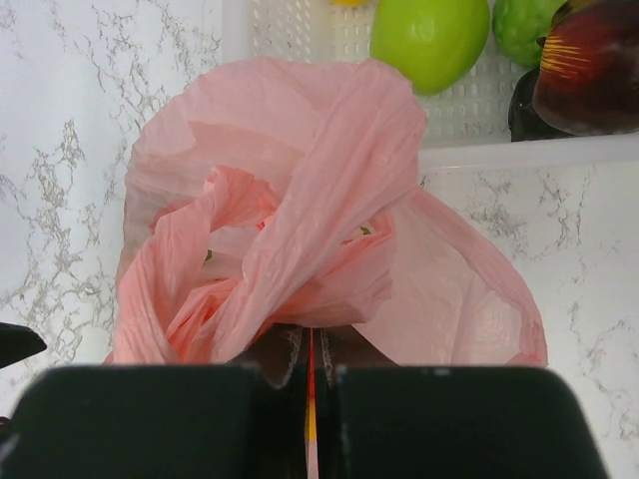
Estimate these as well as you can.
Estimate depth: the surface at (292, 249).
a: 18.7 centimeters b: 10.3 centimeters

b

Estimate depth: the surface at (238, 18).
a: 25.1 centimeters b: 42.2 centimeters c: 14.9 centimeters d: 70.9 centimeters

a

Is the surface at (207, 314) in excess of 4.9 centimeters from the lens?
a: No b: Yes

b

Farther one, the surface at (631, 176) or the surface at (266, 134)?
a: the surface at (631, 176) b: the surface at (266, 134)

a

